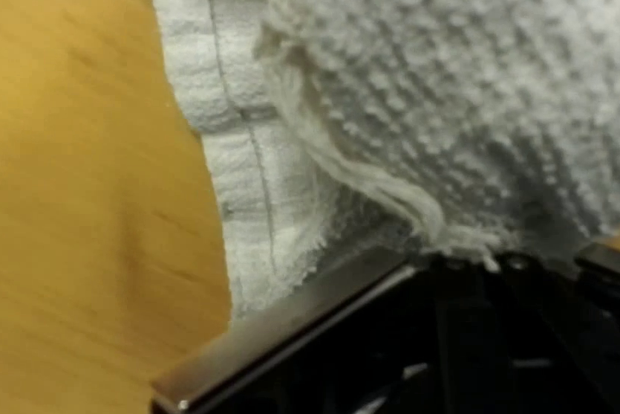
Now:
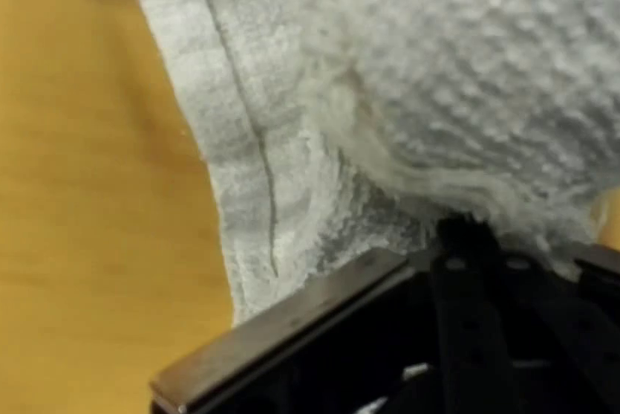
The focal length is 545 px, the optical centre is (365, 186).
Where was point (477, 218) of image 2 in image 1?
moved
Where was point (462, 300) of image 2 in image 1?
on the gripper
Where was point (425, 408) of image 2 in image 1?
on the gripper
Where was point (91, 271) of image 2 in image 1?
out of view
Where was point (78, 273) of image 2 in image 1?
out of view
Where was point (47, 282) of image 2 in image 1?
out of view
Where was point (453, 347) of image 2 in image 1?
on the gripper
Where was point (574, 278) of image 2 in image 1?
on the gripper
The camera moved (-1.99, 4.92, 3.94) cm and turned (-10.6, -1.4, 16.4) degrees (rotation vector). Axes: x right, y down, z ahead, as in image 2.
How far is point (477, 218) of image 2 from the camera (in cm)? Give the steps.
Match in image 1: it moved, so can't triangulate
Depth by eye ≈ 14.0 cm
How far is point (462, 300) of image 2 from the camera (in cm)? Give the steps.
Match in image 1: it moves with the camera, so can't triangulate
Depth by eye ≈ 10.8 cm
